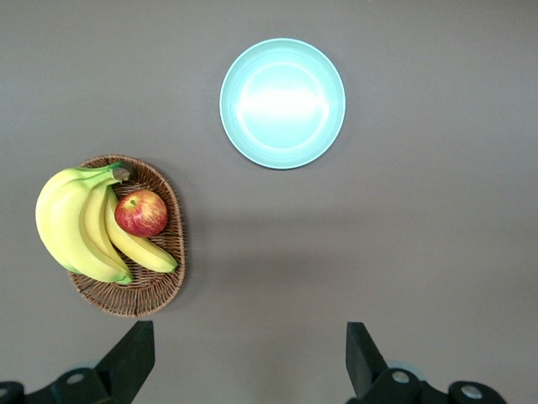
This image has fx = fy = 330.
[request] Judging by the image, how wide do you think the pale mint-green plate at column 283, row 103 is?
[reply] 19.9 cm
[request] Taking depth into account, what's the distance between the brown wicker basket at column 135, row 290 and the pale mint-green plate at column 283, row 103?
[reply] 41.3 cm
